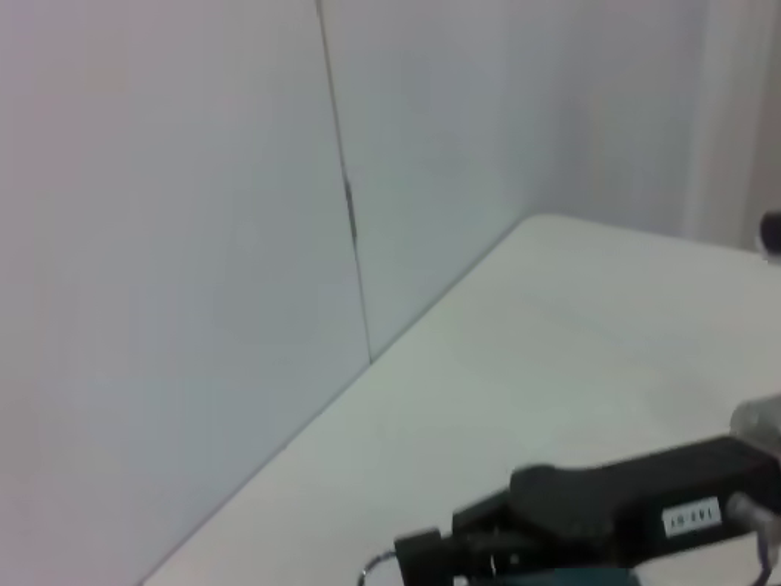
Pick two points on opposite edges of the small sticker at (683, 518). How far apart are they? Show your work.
Real span ≈ 2.4 cm
Edges: (663, 524), (719, 510)
Span in the image = √((719 - 663)² + (524 - 510)²) = 58 px
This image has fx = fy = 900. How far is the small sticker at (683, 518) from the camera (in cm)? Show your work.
Distance = focal length · real span / span in the image = 900 · 2.4 / 58 = 37.2 cm
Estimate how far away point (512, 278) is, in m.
0.739
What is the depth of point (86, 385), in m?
0.438
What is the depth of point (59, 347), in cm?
41.7
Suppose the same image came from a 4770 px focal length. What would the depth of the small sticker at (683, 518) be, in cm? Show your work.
Distance = focal length · real span / span in the image = 4770 · 2.4 / 58 = 197.4 cm
